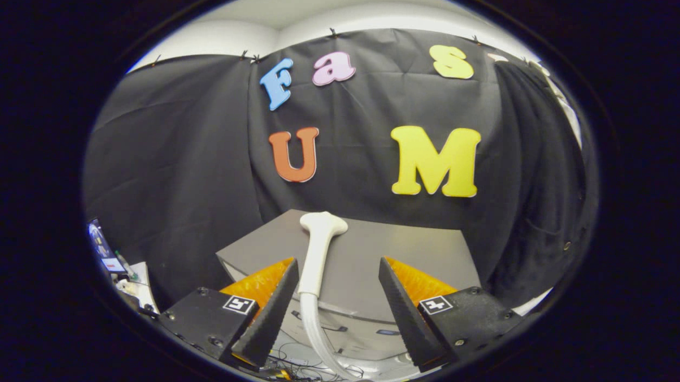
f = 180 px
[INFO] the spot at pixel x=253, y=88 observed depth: 72.2 centimetres.
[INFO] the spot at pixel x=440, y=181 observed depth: 60.6 centimetres.
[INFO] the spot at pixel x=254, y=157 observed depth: 80.6 centimetres.
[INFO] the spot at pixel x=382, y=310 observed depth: 18.3 centimetres.
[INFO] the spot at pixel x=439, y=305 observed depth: 6.0 centimetres.
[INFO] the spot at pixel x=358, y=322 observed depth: 17.9 centimetres.
